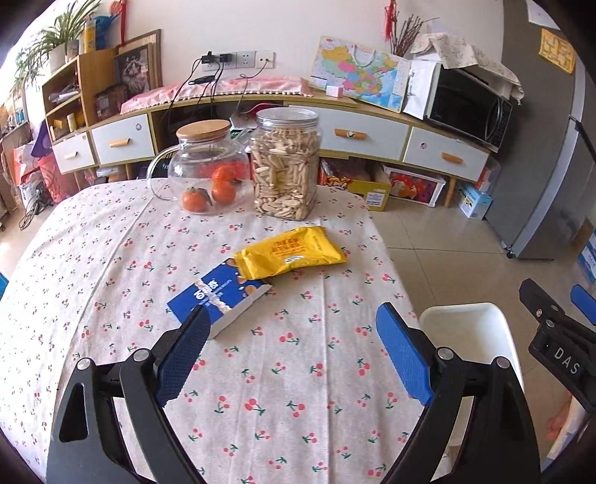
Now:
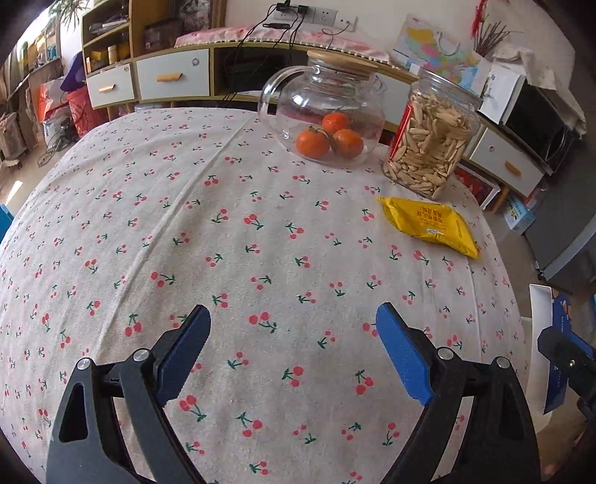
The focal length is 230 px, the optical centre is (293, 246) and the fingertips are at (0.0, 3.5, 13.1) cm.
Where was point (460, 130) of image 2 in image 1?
[295, 156]
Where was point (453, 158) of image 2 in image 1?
[301, 181]
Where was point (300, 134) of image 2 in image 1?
[183, 196]
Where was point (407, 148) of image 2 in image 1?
[260, 185]
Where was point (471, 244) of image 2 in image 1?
[333, 253]
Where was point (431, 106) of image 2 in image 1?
[263, 146]
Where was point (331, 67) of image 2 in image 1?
[192, 141]
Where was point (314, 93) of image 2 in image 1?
[185, 164]
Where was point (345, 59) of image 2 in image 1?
[200, 130]
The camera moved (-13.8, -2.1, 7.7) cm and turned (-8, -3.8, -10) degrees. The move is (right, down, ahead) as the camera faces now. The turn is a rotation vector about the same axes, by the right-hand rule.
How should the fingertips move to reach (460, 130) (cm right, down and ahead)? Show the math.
Same point in image 1: (295, 156)
Lens distortion: too large to triangulate
Depth ≈ 17.4 cm
Right of the camera ≈ 18.0 cm
Down from the camera ≈ -12.4 cm
Offset = (right, down, depth) - fingertips = (18.0, -12.4, 17.4) - (0.0, 3.5, 13.1) = (18.0, -15.9, 4.3) cm
Between the fingers? no
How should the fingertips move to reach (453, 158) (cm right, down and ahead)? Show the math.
Same point in image 1: (301, 181)
Lens distortion: too large to triangulate
Depth ≈ 20.5 cm
Right of the camera ≈ 18.6 cm
Down from the camera ≈ -10.2 cm
Offset = (right, down, depth) - fingertips = (18.6, -10.2, 20.5) - (0.0, 3.5, 13.1) = (18.6, -13.7, 7.4) cm
Between the fingers? no
